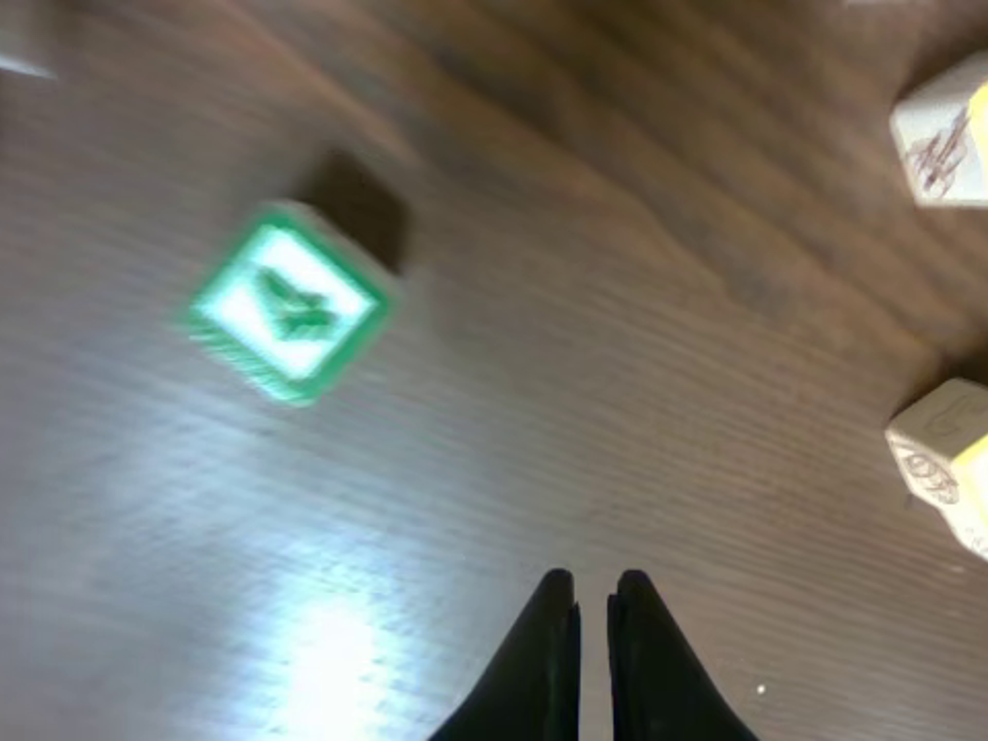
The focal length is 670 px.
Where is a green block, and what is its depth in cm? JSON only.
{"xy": [289, 311], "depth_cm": 13.1}
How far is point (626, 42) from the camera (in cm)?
16.2
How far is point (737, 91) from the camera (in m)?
0.172
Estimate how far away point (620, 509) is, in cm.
19.4
